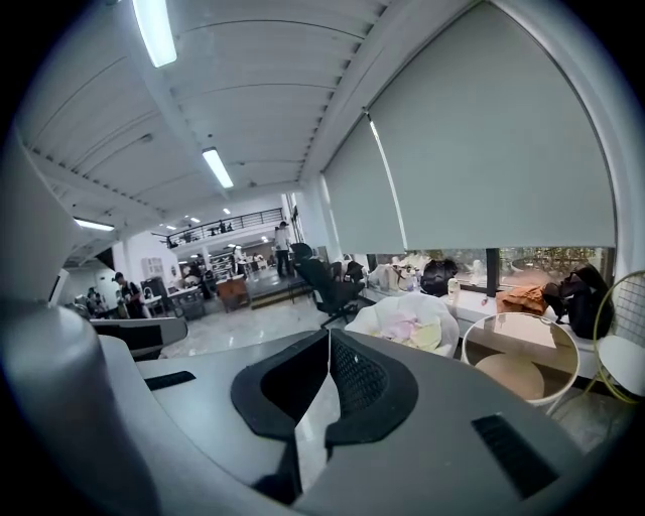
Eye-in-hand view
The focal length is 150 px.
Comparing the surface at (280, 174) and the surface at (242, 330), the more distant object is the surface at (280, 174).
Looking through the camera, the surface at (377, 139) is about 1.4 m away.
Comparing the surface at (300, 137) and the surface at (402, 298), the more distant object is the surface at (300, 137).
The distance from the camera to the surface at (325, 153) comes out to 2.3 m.
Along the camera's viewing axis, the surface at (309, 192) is 3.3 m out.
